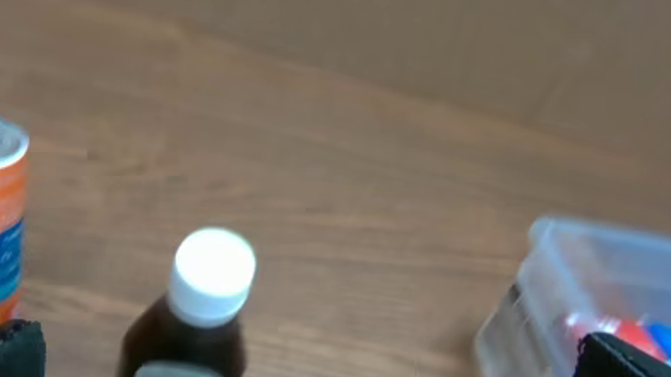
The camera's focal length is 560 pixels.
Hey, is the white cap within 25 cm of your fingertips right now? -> yes
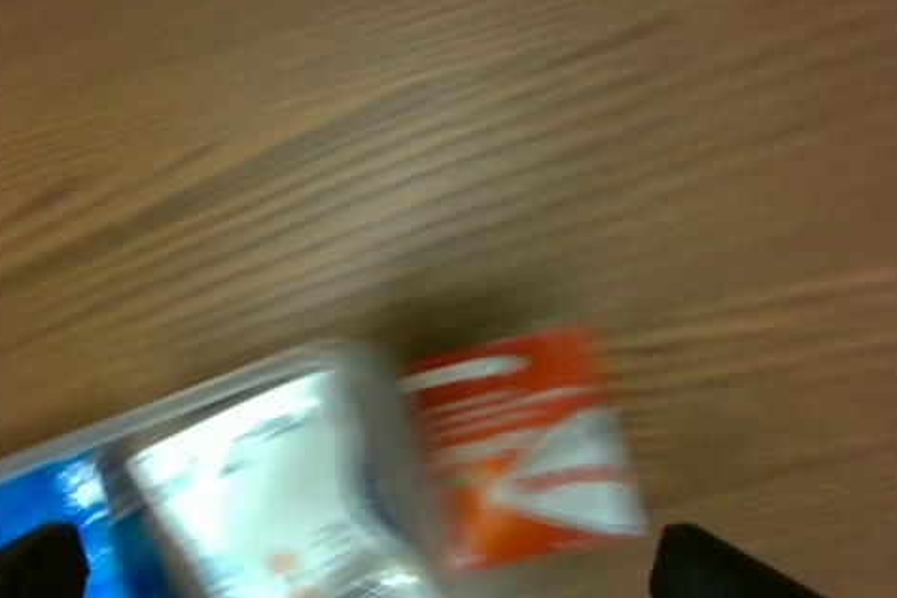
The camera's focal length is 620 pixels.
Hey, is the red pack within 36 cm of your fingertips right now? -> yes
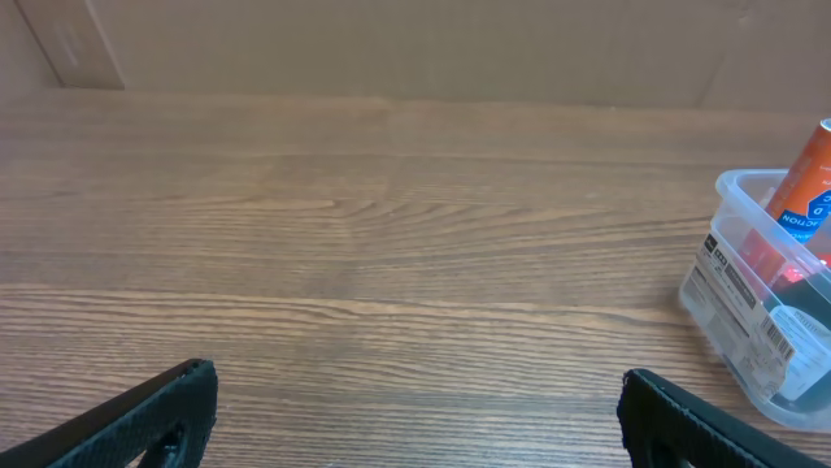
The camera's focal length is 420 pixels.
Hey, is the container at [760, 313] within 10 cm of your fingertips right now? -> no
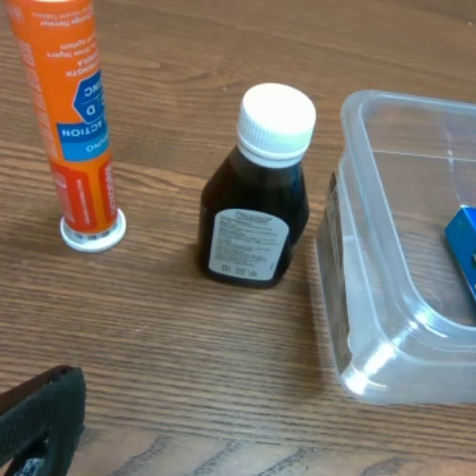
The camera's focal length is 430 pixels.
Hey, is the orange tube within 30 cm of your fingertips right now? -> yes
